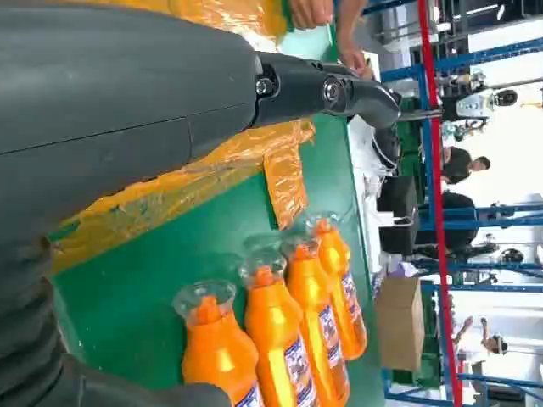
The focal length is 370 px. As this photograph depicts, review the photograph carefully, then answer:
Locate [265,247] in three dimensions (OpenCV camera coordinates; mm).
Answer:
(-9, 66, 552)

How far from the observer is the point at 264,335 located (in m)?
0.45

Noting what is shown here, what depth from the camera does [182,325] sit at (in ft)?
1.28

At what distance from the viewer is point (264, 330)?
1.484ft

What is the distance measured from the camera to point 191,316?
366 mm

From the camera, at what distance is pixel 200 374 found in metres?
0.36

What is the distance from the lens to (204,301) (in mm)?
367

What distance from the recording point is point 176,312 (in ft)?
1.24

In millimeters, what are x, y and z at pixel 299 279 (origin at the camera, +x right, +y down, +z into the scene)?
(43, 116, 554)

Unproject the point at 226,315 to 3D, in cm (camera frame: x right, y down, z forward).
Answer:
(-4.5, 11.4, 37.5)

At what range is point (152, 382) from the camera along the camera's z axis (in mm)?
351

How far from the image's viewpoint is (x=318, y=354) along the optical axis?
556 mm
